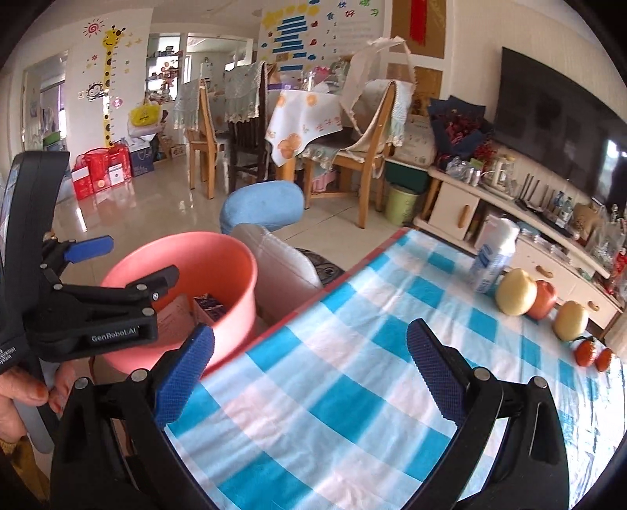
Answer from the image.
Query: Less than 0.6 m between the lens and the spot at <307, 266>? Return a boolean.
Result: true
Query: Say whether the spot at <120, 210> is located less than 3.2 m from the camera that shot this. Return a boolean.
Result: true
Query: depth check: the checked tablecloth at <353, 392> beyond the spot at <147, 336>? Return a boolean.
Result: true
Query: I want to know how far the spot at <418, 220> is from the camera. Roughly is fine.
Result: around 1.39 m
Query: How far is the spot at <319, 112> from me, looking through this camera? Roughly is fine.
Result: around 1.15 m
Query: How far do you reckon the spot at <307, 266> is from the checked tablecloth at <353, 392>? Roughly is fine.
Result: around 0.20 m
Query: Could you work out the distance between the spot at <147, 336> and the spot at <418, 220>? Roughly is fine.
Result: around 1.51 m
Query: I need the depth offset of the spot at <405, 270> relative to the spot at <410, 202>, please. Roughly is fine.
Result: around -1.04 m
